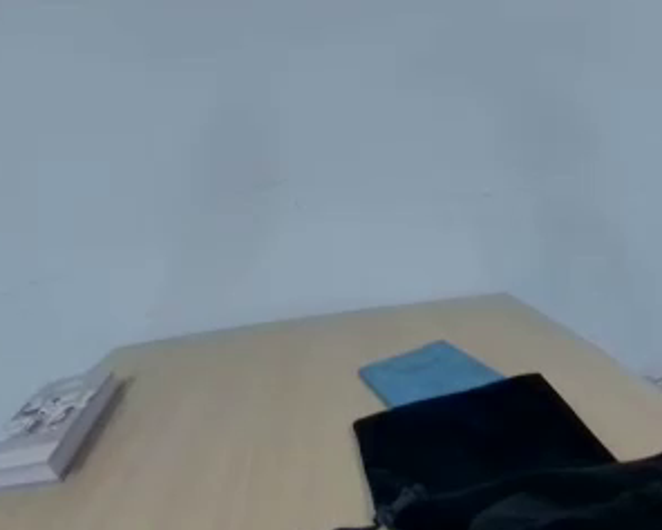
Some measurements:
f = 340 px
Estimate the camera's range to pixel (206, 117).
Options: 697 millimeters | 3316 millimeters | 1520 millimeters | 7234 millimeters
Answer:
697 millimeters
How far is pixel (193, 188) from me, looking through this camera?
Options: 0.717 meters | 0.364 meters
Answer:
0.717 meters
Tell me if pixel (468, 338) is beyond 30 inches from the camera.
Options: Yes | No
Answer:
No
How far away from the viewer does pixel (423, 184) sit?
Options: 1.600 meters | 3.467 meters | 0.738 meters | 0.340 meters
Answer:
0.738 meters
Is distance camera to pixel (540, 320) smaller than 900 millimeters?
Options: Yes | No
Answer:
Yes
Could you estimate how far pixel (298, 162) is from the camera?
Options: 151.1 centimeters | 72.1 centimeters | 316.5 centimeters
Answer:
72.1 centimeters
